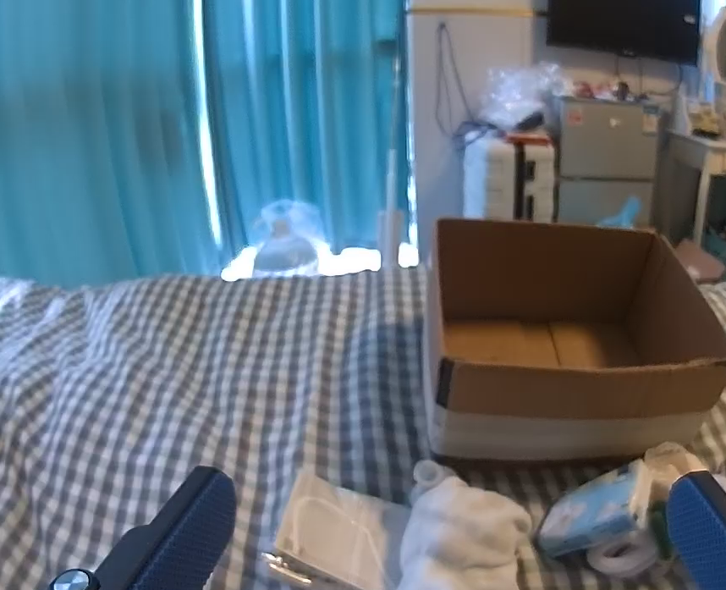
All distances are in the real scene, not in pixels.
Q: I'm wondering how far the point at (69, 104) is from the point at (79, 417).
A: The segment joining the point at (79, 417) and the point at (69, 104) has a length of 1.19 m.
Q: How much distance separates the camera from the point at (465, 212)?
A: From where the picture was taken, the point at (465, 212) is about 2.11 m away.
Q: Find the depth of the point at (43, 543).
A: Along the camera's viewing axis, the point at (43, 543) is 0.30 m out.
